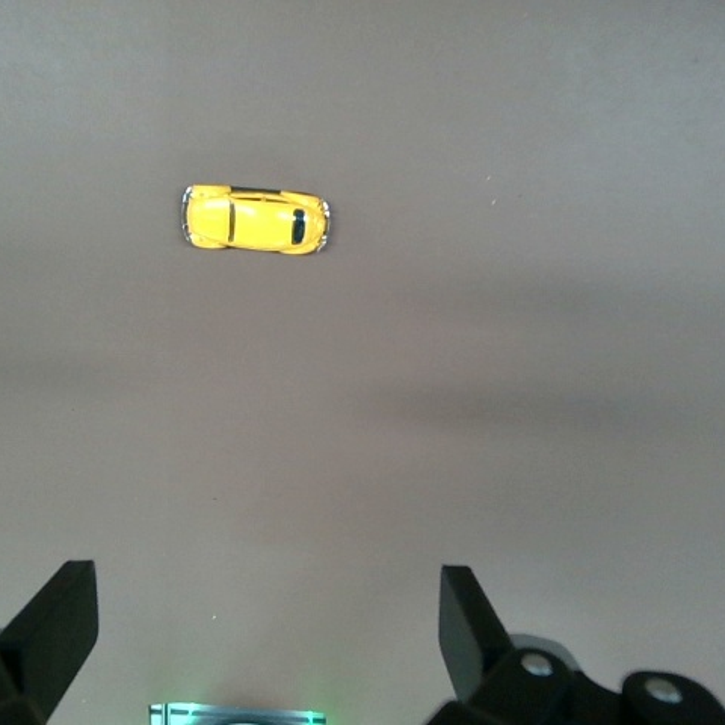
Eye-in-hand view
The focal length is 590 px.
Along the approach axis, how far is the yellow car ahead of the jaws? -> 28 cm
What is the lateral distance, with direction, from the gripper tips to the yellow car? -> left: 4 cm
